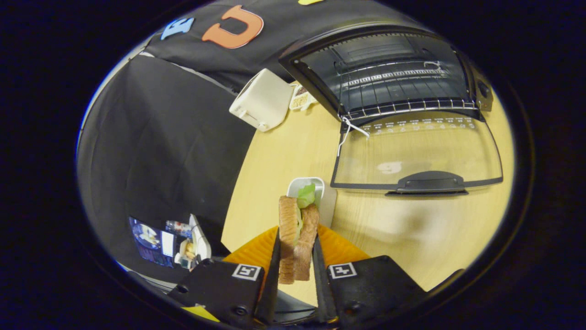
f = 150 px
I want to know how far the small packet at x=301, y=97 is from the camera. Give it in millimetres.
about 415 mm
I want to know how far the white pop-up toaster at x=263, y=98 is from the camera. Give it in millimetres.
about 365 mm
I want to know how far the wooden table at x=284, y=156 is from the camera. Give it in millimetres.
about 382 mm
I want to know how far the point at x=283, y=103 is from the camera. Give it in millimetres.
about 423 mm
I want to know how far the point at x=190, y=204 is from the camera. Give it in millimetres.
about 641 mm
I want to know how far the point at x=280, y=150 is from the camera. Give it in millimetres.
about 402 mm
